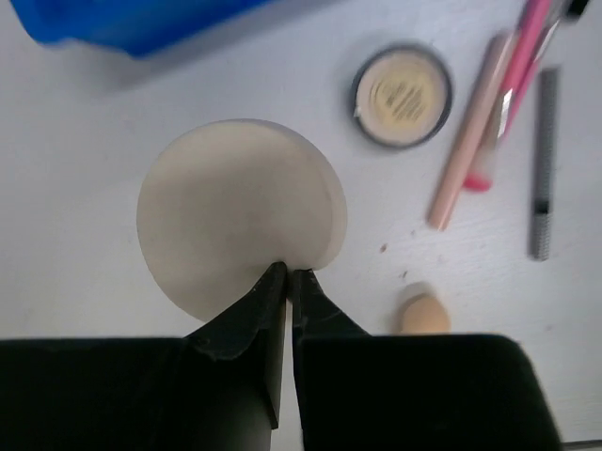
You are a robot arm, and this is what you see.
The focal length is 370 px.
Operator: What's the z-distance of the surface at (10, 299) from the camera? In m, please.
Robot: About 0.336 meters.
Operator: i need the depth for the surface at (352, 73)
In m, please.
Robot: About 0.244 meters.
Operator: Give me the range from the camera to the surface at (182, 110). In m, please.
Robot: About 0.264 meters.
